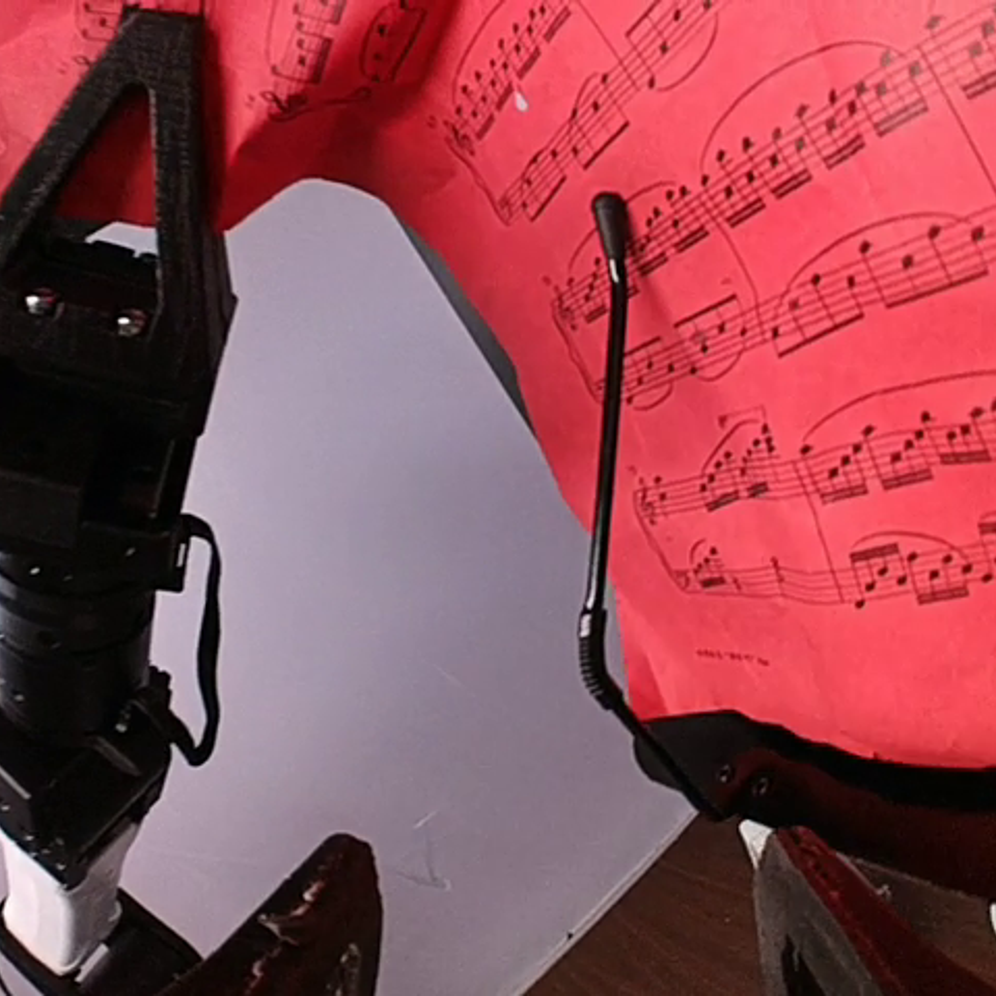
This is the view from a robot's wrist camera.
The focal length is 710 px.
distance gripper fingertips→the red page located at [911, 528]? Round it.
7 centimetres.
